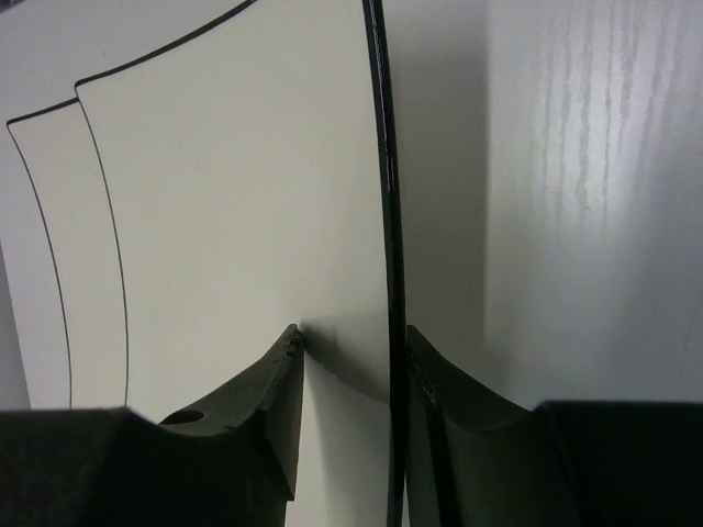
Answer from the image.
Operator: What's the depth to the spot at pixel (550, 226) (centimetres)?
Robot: The spot at pixel (550, 226) sits about 14.0 cm away.
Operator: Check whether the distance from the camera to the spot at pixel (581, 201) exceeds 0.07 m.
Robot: Yes.
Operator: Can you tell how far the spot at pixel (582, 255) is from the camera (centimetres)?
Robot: It's about 13.6 cm away.
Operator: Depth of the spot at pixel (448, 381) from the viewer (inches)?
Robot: Roughly 3.7 in.
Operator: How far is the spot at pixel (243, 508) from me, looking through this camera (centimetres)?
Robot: 6.6 cm or so.
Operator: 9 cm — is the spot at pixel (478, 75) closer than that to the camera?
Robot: No.
